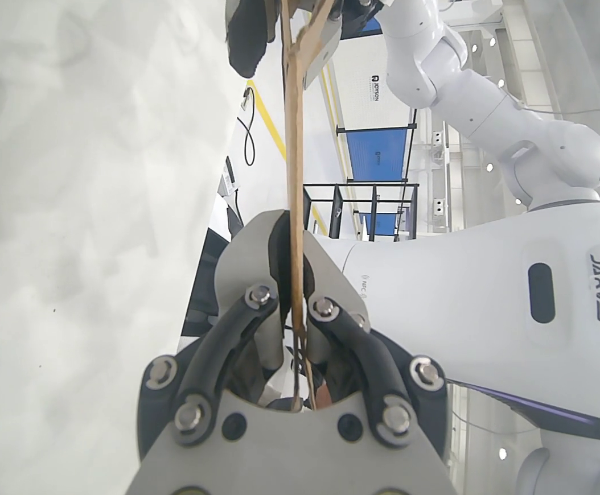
### How much more distant from the viewpoint is the point at (x=360, y=59) than the point at (x=221, y=47)? (in centimeters) Format: JSON
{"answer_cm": 269.7}

### I'm checking: the point at (x=249, y=277) further than 5.9 centimeters from the camera? Format: JSON
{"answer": true}

### I'm checking: the point at (x=496, y=58) further than 700 centimeters from the camera? Format: JSON
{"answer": false}

### Guess how far the point at (x=123, y=211) is from the lens. (in centimeters) Format: JSON
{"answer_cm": 27.4}

